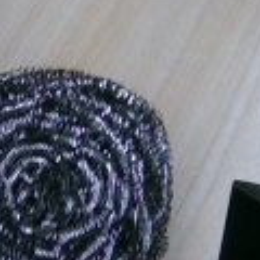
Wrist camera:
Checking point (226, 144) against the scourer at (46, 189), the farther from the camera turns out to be point (226, 144).
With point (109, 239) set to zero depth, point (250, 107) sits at six centimetres.
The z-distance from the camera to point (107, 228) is ten centimetres.
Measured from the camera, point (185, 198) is fourteen centimetres away.
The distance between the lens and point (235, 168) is fifteen centimetres.
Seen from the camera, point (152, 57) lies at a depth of fifteen centimetres.
